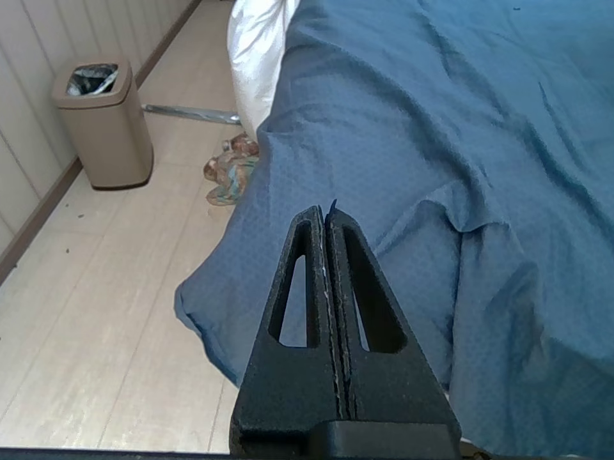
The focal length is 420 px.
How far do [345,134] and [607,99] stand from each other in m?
0.291

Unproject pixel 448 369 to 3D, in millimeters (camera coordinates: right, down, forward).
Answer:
(103, 102, 305)

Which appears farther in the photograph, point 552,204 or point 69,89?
point 69,89

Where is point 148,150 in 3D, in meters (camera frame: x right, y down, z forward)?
(-0.485, -0.244, 1.243)

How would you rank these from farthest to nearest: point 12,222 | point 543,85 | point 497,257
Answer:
point 12,222
point 543,85
point 497,257

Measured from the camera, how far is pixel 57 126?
41.50 inches

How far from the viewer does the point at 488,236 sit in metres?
0.301

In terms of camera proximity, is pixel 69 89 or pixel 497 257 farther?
pixel 69 89

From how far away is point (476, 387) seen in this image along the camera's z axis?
29.6 cm

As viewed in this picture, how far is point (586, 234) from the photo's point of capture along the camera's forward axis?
31.7cm

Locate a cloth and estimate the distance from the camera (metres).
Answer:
(232,172), 1.219 metres

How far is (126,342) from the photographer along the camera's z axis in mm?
914

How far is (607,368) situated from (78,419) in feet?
2.920

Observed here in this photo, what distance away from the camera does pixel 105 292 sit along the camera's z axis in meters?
0.991

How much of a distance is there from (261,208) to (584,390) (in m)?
0.263

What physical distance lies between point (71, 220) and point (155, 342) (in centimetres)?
48.4

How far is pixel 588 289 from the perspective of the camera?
301mm

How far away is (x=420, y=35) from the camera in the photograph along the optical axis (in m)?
0.490
